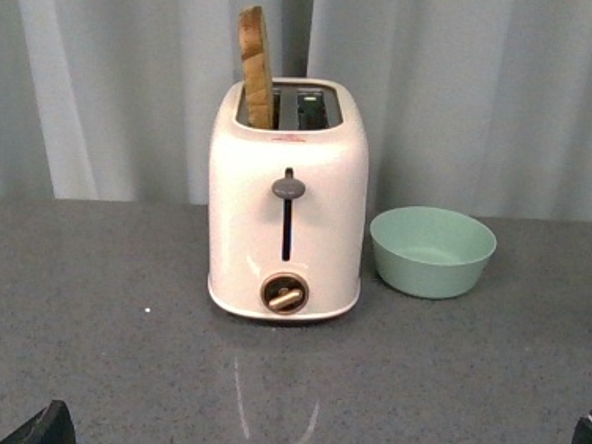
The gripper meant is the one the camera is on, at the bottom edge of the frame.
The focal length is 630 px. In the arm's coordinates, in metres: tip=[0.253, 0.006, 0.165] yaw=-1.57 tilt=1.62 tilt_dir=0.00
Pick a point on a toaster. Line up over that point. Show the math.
Toaster: at (288, 185)
Going straight down, the gripper lands: below the image
Gap right in the image ≈ 0.011 m
Gap up in the image ≈ 0.359 m
Image right, in the arm's axes = (cos(yaw), sin(yaw)) = (cos(-1.57), sin(-1.57)) = (0.001, -1.000)
Image up, in the arm's axes = (-sin(yaw), cos(yaw)) = (1.000, 0.001)
Move = gap right · image right + gap up · image up = 0.011 · (0.001, -1.000) + 0.359 · (1.000, 0.001) = (0.359, -0.011) m
New position = tip + move = (0.253, 0.006) + (0.359, -0.011) = (0.612, -0.005) m
Length of the move = √(0.359² + (-0.011)²) = 0.359 m
Lined up before moving (within 0.02 m)? 0.359 ≥ 0.02, so no
